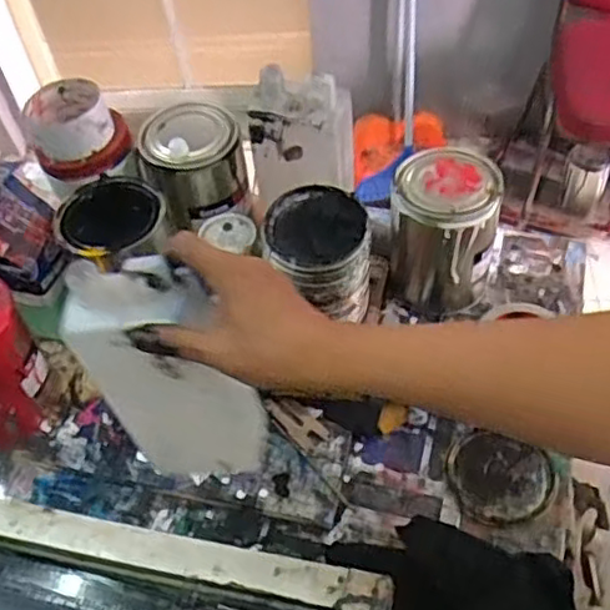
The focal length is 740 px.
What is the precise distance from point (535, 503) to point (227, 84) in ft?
6.801

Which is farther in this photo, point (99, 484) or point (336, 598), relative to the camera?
point (99, 484)

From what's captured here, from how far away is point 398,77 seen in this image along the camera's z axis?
2114mm

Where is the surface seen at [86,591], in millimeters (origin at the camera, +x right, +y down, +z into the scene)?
(-188, 248, 632)

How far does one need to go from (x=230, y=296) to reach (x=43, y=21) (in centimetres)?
217.4

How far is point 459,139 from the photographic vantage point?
2.287m

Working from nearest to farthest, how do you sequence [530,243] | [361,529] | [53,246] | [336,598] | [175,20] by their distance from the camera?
[336,598], [361,529], [53,246], [530,243], [175,20]

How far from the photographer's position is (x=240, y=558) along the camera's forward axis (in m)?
0.589

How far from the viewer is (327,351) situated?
472 millimetres

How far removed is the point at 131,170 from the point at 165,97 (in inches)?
61.41

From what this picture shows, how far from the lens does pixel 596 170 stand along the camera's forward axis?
6.391 ft

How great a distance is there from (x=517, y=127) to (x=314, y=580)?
192.2 centimetres

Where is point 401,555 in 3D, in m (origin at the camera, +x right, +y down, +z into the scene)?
(0.084, 0.220, 0.643)

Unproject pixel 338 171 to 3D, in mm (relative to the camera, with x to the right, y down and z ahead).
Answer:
(35, -136, 765)

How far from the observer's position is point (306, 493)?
2.258ft

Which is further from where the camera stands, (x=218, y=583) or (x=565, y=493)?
(x=565, y=493)

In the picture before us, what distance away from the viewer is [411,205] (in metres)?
0.728

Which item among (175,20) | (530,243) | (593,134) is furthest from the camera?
(175,20)

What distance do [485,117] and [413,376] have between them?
1.908 meters

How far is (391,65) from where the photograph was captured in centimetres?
207.7

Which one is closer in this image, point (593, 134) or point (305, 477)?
point (305, 477)

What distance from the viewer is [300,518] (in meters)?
0.679

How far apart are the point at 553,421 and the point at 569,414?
1.0 centimetres
